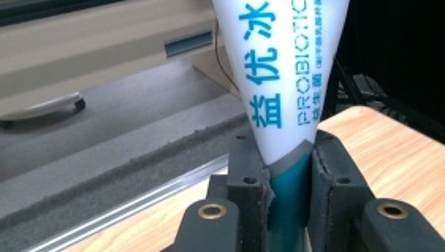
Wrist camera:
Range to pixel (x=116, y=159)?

1.48 m

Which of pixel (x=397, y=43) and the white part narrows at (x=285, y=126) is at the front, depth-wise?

the white part narrows at (x=285, y=126)

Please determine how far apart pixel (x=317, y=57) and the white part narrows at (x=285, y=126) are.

0.02 m

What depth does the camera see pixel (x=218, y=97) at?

1.83 m

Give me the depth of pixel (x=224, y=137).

1.56 m

